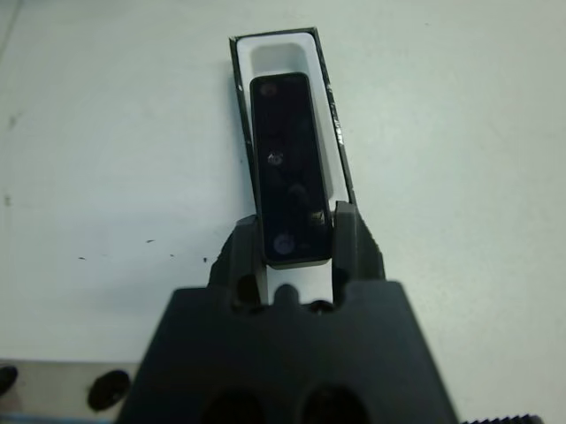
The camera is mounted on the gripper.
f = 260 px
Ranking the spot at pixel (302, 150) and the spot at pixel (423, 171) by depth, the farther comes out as the spot at pixel (423, 171).
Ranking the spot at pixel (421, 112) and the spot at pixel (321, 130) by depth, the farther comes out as the spot at pixel (421, 112).
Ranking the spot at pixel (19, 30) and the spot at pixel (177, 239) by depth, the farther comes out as the spot at pixel (19, 30).
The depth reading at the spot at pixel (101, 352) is 133 mm.
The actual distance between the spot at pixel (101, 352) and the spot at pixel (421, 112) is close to 224 mm.
